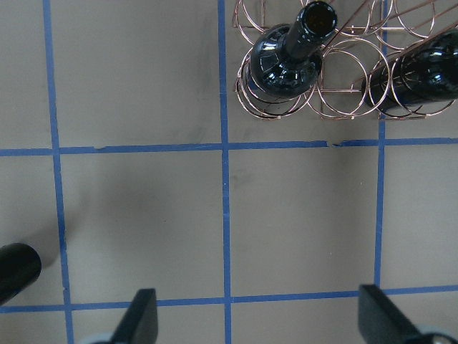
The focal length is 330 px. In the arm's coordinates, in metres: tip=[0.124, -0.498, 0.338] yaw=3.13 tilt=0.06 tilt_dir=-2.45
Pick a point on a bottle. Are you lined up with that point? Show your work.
Bottle: pixel (287, 57)
Where the gripper would land: (229, 198)
Offset right in the image ≈ 0.044 m
Offset up in the image ≈ 0.150 m
Image right, in the arm's axes = (cos(yaw), sin(yaw)) = (cos(3.13), sin(3.13)) = (-1.000, 0.012)
Image up, in the arm's axes = (-sin(yaw), cos(yaw)) = (-0.012, -1.000)
Move = offset right × image right + offset up × image up = 0.044 × (-1.000, 0.012) + 0.150 × (-0.012, -1.000) = (-0.046, -0.149) m
Goal = tip + move = (0.124, -0.498) + (-0.046, -0.149) = (0.078, -0.647) m
Distance to move = √((-0.046)² + (-0.149)²) = 0.156 m
Lined up (within 0.02 m)? 0.156 ≥ 0.02, so no
